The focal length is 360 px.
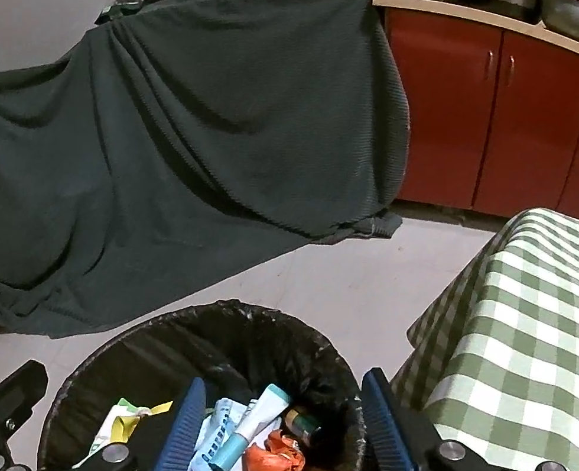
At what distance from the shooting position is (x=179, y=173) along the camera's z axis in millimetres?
1268

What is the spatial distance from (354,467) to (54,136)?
4.598ft

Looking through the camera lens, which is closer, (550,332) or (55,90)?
(550,332)

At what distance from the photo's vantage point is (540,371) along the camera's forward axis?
0.466 feet

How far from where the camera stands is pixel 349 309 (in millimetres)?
955

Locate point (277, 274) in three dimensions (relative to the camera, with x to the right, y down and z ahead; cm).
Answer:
(-3.6, 11.6, 108.5)

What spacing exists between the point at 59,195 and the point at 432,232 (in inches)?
52.08

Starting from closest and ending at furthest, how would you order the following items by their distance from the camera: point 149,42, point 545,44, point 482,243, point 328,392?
1. point 328,392
2. point 545,44
3. point 149,42
4. point 482,243

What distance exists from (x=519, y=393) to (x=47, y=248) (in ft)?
4.401

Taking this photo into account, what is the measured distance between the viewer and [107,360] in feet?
0.847

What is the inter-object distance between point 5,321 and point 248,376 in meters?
1.094

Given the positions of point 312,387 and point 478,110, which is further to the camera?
point 478,110

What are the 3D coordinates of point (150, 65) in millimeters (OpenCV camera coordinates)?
(-469, -603, 1099)

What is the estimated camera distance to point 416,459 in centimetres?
6.7

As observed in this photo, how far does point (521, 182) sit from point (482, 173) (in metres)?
0.156

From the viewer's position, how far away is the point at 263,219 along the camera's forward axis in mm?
1275

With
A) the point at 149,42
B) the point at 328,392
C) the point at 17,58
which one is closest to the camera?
the point at 328,392

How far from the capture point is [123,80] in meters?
1.144

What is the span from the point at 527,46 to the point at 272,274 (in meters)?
1.076

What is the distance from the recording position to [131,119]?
3.899ft

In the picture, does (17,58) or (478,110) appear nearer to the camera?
(478,110)

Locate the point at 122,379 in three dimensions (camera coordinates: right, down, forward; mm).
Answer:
(-141, 116, 263)

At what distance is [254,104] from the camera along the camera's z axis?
3.673 feet
